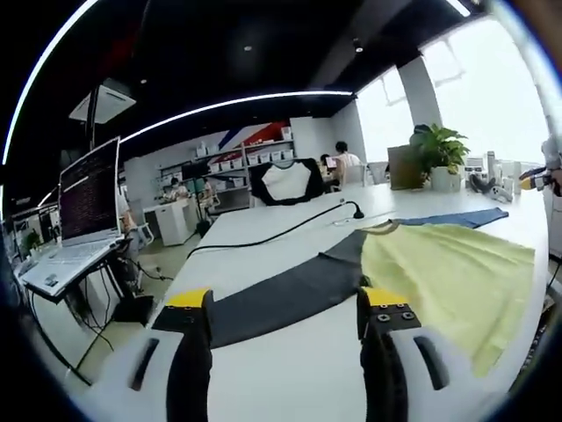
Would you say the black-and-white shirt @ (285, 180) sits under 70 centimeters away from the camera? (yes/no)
no
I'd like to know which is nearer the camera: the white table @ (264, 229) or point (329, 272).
point (329, 272)
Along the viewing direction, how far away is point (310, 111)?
494.9 centimeters
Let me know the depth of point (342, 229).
50.7 centimeters
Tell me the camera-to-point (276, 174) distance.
119.3 centimeters
